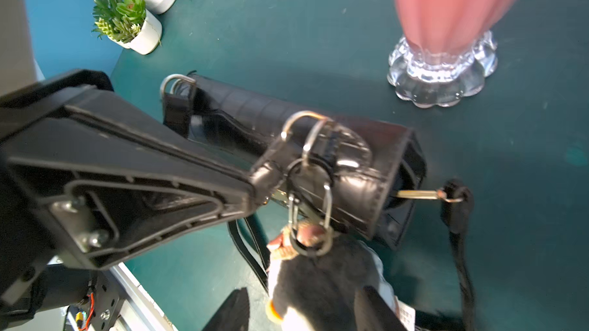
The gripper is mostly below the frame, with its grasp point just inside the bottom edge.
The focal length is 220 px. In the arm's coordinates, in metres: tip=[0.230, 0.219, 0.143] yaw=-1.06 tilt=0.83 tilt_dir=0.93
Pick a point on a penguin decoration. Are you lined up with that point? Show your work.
Penguin decoration: at (319, 289)
Spot straight below the gripper: (323, 301)
Error right in the image ≈ -0.002 m
Error up in the image ≈ 0.006 m
Image right, in the arm's axes = (cos(yaw), sin(yaw)) = (cos(-1.06), sin(-1.06)) = (0.489, -0.872)
Image up, in the arm's axes = (-sin(yaw), cos(yaw)) = (0.872, 0.489)
Move = error right × image right + error up × image up = -0.002 × (0.489, -0.872) + 0.006 × (0.872, 0.489) = (0.004, 0.005) m
New position = tip + move = (0.230, 0.219) + (0.004, 0.005) = (0.234, 0.224) m
Length of the move = √(0.004² + 0.005²) = 0.006 m
Lined up (within 0.02 m)? 0.006 < 0.02, so yes
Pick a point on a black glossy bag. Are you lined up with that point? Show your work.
Black glossy bag: at (255, 107)
Spot straight below the gripper: (323, 301)
Error right in the image ≈ -0.041 m
Error up in the image ≈ 0.113 m
Image right, in the arm's axes = (cos(yaw), sin(yaw)) = (cos(-1.06), sin(-1.06)) = (0.489, -0.872)
Image up, in the arm's axes = (-sin(yaw), cos(yaw)) = (0.872, 0.489)
Move = error right × image right + error up × image up = -0.041 × (0.489, -0.872) + 0.113 × (0.872, 0.489) = (0.078, 0.091) m
New position = tip + move = (0.230, 0.219) + (0.078, 0.091) = (0.308, 0.310) m
Length of the move = √(0.078² + 0.091²) = 0.120 m
Lined up (within 0.02 m)? 0.120 ≥ 0.02, so no
